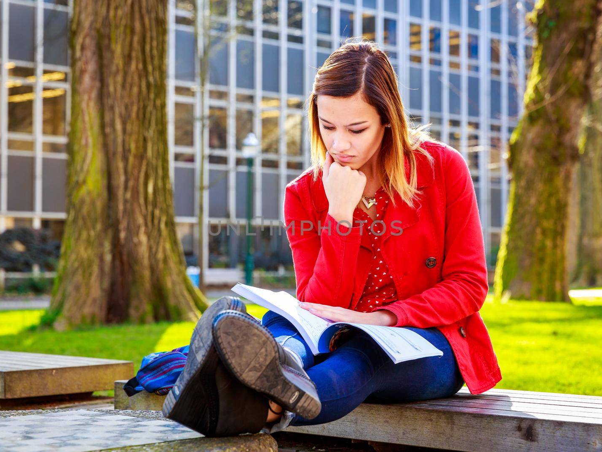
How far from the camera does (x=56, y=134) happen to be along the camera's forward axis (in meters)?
25.1

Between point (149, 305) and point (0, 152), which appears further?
point (0, 152)

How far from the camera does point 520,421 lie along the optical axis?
2.65 metres

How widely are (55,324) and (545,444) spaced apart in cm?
838

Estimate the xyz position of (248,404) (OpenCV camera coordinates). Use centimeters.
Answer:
(-15, 50, 234)

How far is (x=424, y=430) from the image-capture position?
9.35ft

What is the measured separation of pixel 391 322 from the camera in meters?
3.02

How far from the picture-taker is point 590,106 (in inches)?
970

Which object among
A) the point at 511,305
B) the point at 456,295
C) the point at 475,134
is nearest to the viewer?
the point at 456,295

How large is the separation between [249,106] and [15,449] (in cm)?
2787

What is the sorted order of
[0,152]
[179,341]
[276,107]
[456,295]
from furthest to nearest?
[276,107]
[0,152]
[179,341]
[456,295]

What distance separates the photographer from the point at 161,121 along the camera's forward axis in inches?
428

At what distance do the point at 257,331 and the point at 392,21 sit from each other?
32.9 m

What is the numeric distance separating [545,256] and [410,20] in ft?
71.4

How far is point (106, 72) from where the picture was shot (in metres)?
10.5

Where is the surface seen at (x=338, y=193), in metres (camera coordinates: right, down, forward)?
(0.15, -0.13, 3.23)

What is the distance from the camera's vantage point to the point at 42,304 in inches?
725

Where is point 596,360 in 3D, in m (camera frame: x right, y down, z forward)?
(2.43, 1.11, 6.80)

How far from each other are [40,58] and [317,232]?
75.0ft

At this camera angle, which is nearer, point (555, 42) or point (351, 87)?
point (351, 87)

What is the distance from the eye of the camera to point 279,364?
7.37ft

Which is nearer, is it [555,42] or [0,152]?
[555,42]

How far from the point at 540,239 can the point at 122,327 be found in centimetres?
785
